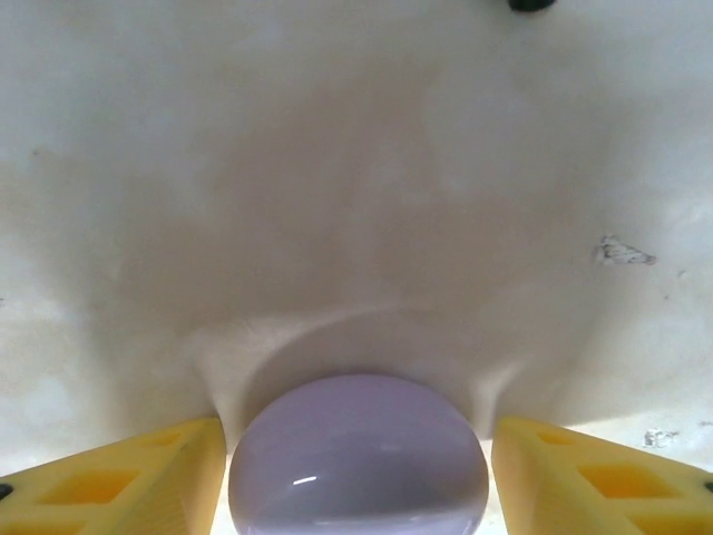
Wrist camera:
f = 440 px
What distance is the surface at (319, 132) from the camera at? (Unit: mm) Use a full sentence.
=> Along the camera's viewing axis, the surface at (319, 132) is 63 mm out.
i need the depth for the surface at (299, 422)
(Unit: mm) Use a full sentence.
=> From where the picture was taken, the surface at (299, 422) is about 78 mm away.
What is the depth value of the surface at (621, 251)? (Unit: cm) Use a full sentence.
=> The camera sees the surface at (621, 251) at a depth of 7.5 cm.
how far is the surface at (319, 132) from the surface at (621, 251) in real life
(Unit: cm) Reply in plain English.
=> Straight-line distance, the surface at (621, 251) to the surface at (319, 132): 5.5 cm.
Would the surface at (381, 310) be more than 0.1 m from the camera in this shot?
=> no
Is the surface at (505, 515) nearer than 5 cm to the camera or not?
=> no
